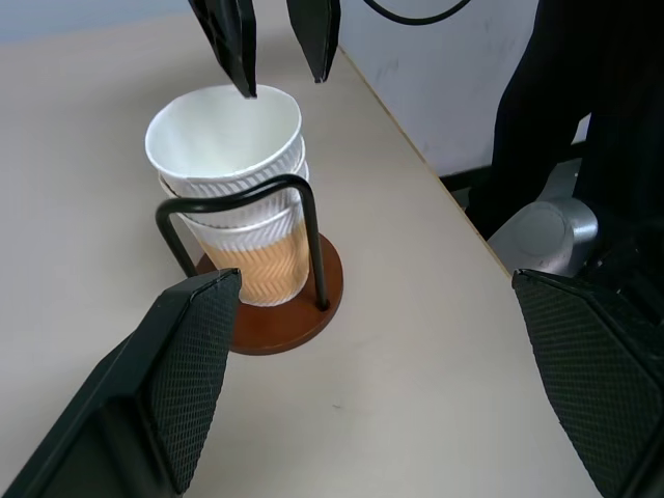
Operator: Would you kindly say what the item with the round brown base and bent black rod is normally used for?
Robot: It is normally used for holding cups upright.
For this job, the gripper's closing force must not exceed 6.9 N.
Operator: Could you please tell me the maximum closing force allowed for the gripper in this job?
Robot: The maximum closing force allowed is 6.9 N.
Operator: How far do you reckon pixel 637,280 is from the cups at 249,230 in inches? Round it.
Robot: Around 16 inches.
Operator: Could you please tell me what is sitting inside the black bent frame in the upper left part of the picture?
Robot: It is a stack of disposable cups.
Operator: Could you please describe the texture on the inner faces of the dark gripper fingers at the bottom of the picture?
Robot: They have a fine, grid-like mesh texture.
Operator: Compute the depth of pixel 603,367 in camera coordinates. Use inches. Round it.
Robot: Approximately 3 inches.
